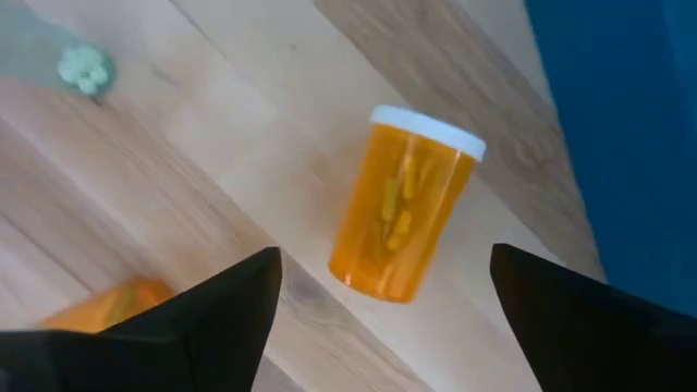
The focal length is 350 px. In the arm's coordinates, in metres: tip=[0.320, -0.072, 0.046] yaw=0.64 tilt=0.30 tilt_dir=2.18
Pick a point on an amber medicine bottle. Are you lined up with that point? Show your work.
Amber medicine bottle: at (405, 204)
Where the gripper would land: (378, 247)
Gap right in the image ≈ 0.010 m
Gap up in the image ≈ 0.016 m
Image right, in the arm's axes = (cos(yaw), sin(yaw)) = (cos(0.64), sin(0.64)) = (0.802, 0.597)
Image up, in the arm's axes = (-sin(yaw), cos(yaw)) = (-0.597, 0.802)
Move = gap right · image right + gap up · image up = 0.010 · (0.802, 0.597) + 0.016 · (-0.597, 0.802) = (-0.002, 0.019) m
New position = tip + move = (0.320, -0.072) + (-0.002, 0.019) = (0.318, -0.053) m
Distance to move = √((-0.002)² + 0.019²) = 0.019 m
Lined up (within 0.02 m)? 0.019 < 0.02, so yes
